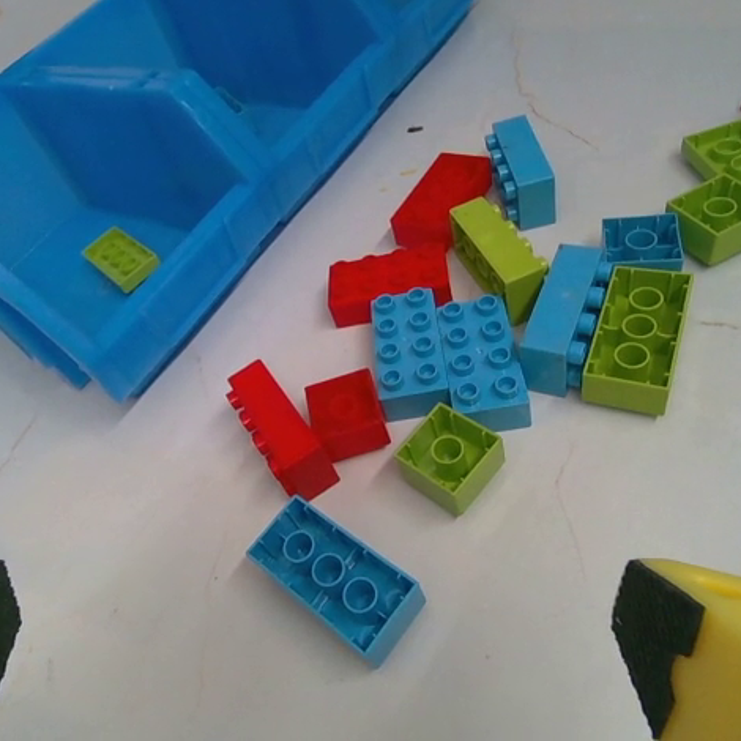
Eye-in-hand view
### Ranking the objects by how close they appear to the image's bottom edge, closest first, does the blue lego at pixel (522, 172) rank above the blue brick at pixel (364, 598)?
no

### After a quarter turn clockwise of the image, which of the blue brick at pixel (364, 598) or the small green square brick at pixel (451, 456) lies closer to the left edge?
the blue brick

### Suppose a gust pushed the blue lego at pixel (522, 172) rightward in the camera's view. Would that bring it nearer to the blue brick at pixel (364, 598) side to side?
no

### Which would a vertical shutter slit moving right-to-left across the frame expose last, the blue brick at pixel (364, 598) or the lime green brick at pixel (497, 256)?
the blue brick

### With pixel rows counted downward from the top edge, which has the smaller row number, the lime green brick at pixel (497, 256) or the small green square brick at pixel (451, 456)?
the lime green brick

### Of the gripper's left or right sides in the wrist camera view, which one has the blue lego at pixel (522, 172)?
right

